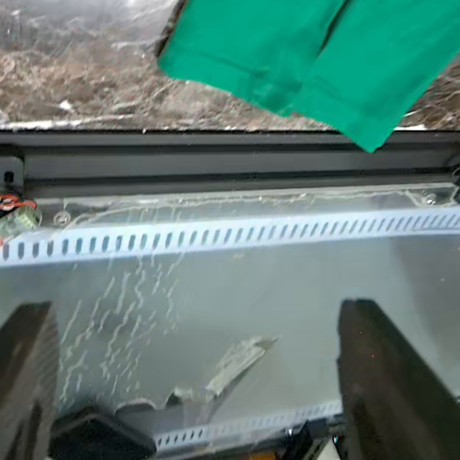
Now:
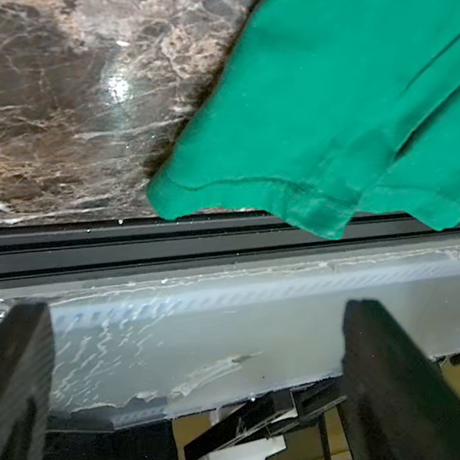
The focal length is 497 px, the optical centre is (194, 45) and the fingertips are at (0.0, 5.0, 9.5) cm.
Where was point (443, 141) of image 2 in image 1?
[353, 53]
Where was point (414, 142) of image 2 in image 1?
[330, 39]
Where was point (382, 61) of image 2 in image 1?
out of view
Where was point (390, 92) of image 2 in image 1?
out of view
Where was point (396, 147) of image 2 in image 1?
[319, 42]
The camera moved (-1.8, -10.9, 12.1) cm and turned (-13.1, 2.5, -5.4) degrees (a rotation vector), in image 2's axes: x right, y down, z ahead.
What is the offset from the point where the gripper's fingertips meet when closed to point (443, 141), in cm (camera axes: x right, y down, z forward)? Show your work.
Match in image 1: (353, 53)
Lens distortion: small
Corrected for the turn = (353, 53) rotated by (13.1, -2.5, 5.4) degrees = (336, -47)
Shift in y = -47 - 141 = -188 px
Pixels from centre = -47 - 45 = -92 px
Depth = (focal length * move down - pixels from centre * move ahead) / shift = (497 * (-10.9) - (-92) * 12.1) / (-188) = (-5417.3 - (-1113.2)) / (-188) = -4304.1 / (-188) = 22.9 cm
Right of the camera ≈ 11.5 cm
Down from the camera ≈ 4.2 cm
Offset = (right, down, depth) - fingertips = (11.5, 4.2, 22.9) - (0.0, 5.0, 9.5) = (11.5, -0.8, 13.4) cm
Between the fingers? no
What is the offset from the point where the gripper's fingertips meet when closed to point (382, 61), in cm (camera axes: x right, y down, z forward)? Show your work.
Match in image 1: out of view, so can't triangulate
Depth by eye ≈ 18.1 cm
Right of the camera = (x - centre x) * depth / focal length = (382 - 194) * 18.1 / 497 = 6.8 cm
Down from the camera = (y - centre y) * depth / focal length = (61 - 45) * 18.1 / 497 = 0.6 cm
Offset = (right, down, depth) - fingertips = (6.8, 0.6, 18.1) - (0.0, 5.0, 9.5) = (6.8, -4.4, 8.6) cm
Between the fingers? no
